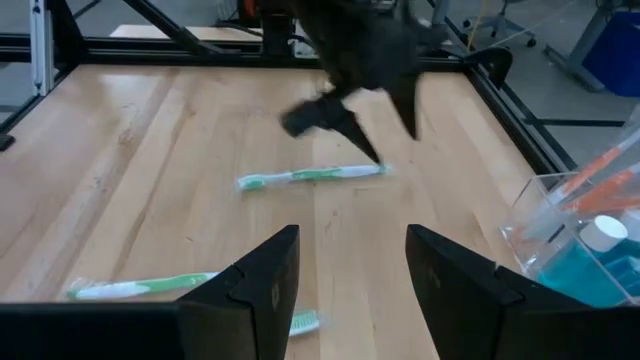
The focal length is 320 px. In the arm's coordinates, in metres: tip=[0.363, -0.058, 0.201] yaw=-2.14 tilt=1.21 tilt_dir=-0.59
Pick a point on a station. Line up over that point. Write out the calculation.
Station: pixel (574, 235)
Where the gripper would land: below the picture
Error right in the picture: about 0.206 m
Error up in the picture: about 0.101 m
Picture right, in the arm's axes = (cos(yaw), sin(yaw)) = (cos(-2.14), sin(-2.14)) = (-0.539, -0.842)
Picture up, in the arm's axes = (-sin(yaw), cos(yaw)) = (0.842, -0.539)
Move = error right * picture right + error up * picture up = 0.206 * (-0.539, -0.842) + 0.101 * (0.842, -0.539) = (-0.026, -0.228) m
Target = tip + move = (0.363, -0.058) + (-0.026, -0.228) = (0.337, -0.286) m
Distance to move = sqrt((-0.026)^2 + (-0.228)^2) = 0.229 m
Lined up before the move (within 0.02 m)? 0.229 >= 0.02, so no
